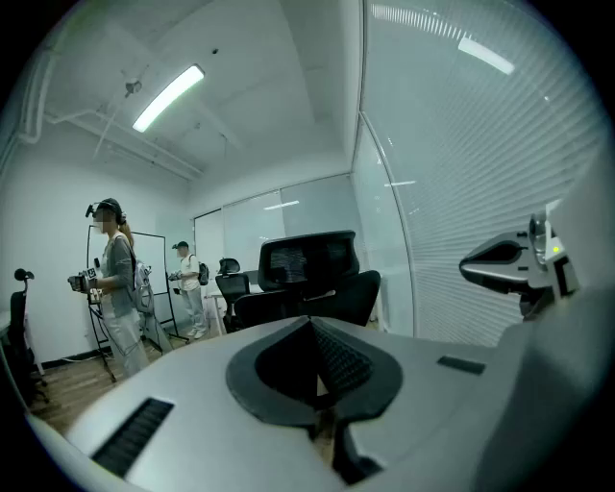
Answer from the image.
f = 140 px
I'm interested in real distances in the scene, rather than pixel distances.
d(the spot at <363, 258>, the spot at <325, 164>) ... 1.77 m.
the spot at <363, 258> depth (from camera) ... 2.15 m.
the spot at <380, 204> to the spot at <399, 155> straight line ... 0.62 m.
